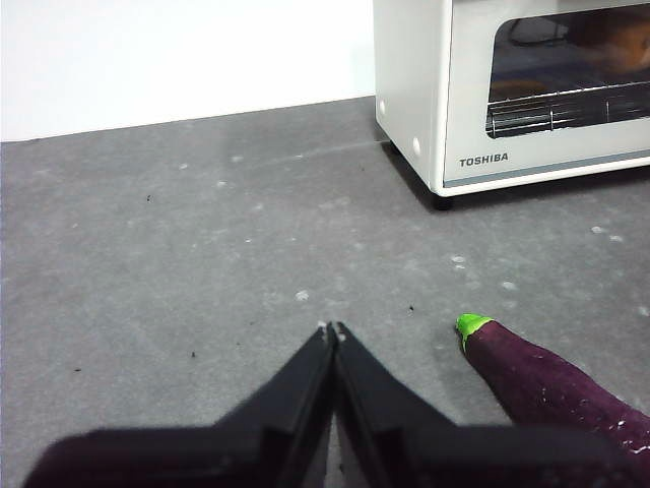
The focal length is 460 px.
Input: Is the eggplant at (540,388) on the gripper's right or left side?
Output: right
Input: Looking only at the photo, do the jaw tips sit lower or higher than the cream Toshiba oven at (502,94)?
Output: lower
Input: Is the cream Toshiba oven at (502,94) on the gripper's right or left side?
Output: right
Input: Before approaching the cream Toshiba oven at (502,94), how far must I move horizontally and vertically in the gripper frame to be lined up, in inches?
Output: right: 5.0 inches and up: 2.2 inches
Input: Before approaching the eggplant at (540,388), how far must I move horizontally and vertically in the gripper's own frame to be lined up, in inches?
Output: right: 3.8 inches and down: 2.7 inches
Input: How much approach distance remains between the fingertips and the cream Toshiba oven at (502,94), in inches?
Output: about 10.4 inches
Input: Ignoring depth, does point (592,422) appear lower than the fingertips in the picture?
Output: yes
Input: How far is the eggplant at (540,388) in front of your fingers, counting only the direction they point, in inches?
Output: about 3.0 inches
